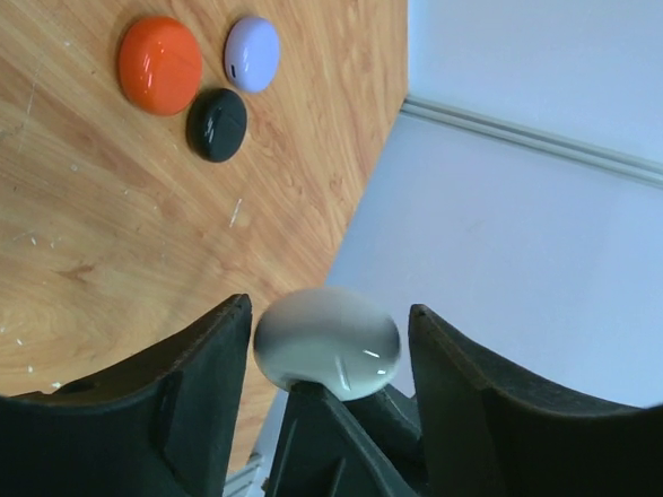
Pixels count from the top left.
the surface at (224, 438) z-depth	11.5 centimeters
est. distance the surface at (530, 53) to the surface at (552, 129)	19.5 centimeters
straight-line distance the surface at (329, 451) to the surface at (224, 438)	5.2 centimeters
more distant: the surface at (75, 264) or the surface at (552, 129)	the surface at (552, 129)
